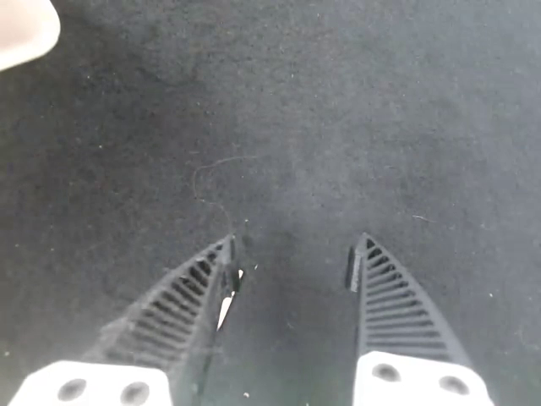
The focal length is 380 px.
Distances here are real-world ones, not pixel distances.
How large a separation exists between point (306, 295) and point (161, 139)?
9.2 cm

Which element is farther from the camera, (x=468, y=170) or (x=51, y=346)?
(x=468, y=170)

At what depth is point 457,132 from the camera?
7.44 inches

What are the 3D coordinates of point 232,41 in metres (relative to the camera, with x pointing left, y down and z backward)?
(0.016, -0.076, -0.187)

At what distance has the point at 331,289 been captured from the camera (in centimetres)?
16.0

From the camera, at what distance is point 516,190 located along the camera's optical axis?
0.184 meters

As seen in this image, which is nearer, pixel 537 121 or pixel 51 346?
pixel 51 346

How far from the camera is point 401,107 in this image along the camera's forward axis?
189 mm

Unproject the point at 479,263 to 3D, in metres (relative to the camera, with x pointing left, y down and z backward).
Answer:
(-0.095, 0.029, -0.171)

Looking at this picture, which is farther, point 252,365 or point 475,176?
point 475,176

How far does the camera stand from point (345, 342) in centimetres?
15.6

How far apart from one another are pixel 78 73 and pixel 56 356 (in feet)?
0.389

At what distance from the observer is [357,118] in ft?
0.604

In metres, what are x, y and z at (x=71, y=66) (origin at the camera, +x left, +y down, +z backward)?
(0.087, -0.059, -0.173)

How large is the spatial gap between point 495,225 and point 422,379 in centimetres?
12.5

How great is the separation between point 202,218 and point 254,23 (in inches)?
4.04

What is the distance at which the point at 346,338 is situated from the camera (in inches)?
6.14

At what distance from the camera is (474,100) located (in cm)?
19.5

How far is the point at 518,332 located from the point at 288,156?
4.91 inches

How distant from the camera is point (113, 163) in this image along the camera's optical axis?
163mm

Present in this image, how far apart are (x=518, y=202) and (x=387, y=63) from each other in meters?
0.092
